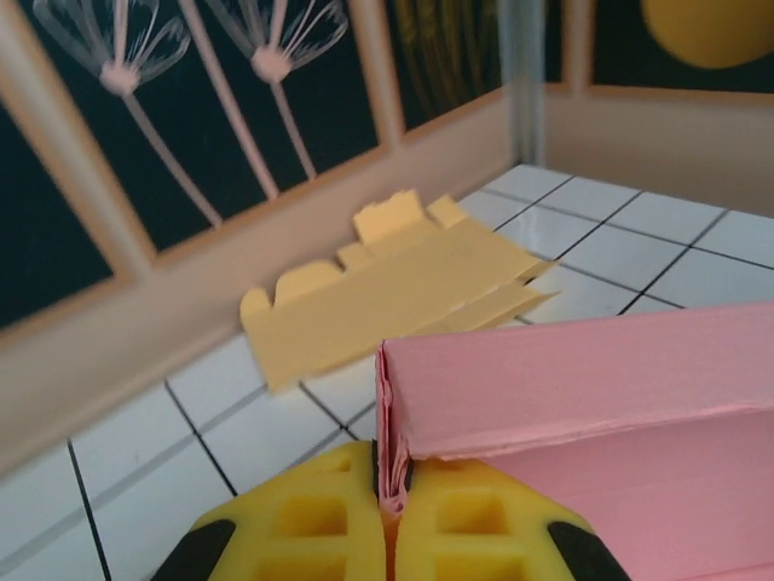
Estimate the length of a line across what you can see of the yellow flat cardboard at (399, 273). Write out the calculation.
Physical span ≈ 32.6 cm
Opposite edges: (242, 322), (508, 240)
Span in the image = √((508 - 242)² + (322 - 240)²) = 278 px
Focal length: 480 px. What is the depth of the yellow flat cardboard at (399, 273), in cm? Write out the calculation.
Depth = focal length × physical span / span in the image = 480 × 32.6 / 278 = 56.3 cm
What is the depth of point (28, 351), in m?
0.452
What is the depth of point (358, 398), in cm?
43.3
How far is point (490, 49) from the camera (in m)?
0.685
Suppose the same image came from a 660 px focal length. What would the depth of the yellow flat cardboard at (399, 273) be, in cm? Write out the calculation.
Depth = focal length × physical span / span in the image = 660 × 32.6 / 278 = 77.4 cm
